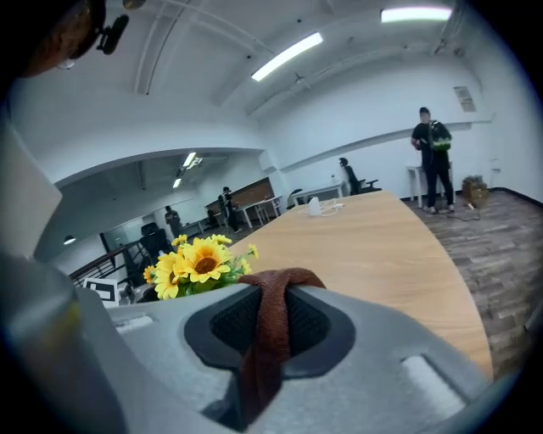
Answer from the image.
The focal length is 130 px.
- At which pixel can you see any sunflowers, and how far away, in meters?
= (198,262), 0.19 meters
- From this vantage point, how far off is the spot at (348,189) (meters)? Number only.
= 2.66
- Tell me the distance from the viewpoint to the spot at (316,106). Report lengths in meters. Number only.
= 2.25
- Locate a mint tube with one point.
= Not visible.
